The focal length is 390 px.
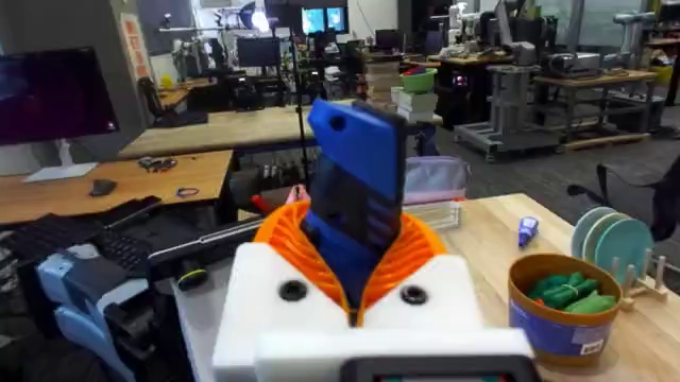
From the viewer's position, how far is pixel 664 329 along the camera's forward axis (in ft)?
1.866

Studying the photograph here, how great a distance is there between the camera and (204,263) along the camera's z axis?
0.881ft

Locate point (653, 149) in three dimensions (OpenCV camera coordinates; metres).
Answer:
(2.855, -0.338, 3.581)

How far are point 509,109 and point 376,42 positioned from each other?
2.472 meters

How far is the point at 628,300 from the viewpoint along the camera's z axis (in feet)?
2.029

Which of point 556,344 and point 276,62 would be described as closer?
point 556,344

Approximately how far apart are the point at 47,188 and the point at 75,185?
0.108 m

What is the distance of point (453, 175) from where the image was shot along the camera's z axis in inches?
40.25

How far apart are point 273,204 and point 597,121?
415.7 cm

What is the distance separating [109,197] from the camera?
1.479m

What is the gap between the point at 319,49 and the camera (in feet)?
18.303

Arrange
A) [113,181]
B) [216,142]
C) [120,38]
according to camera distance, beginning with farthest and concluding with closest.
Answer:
[120,38]
[216,142]
[113,181]

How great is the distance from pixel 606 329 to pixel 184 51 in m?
6.111

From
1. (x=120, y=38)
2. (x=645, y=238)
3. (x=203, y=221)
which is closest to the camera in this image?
(x=645, y=238)

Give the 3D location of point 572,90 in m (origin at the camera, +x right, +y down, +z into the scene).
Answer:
(2.055, -0.859, 3.504)

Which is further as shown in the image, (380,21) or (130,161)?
(380,21)

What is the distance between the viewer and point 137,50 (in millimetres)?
3040

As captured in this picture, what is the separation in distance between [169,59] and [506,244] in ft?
19.100

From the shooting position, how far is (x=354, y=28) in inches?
233.57

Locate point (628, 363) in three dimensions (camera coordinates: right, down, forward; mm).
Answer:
(380, 238, 519)

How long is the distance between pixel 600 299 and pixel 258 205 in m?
0.880

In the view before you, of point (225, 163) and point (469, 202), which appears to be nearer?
point (469, 202)

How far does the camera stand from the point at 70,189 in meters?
1.579
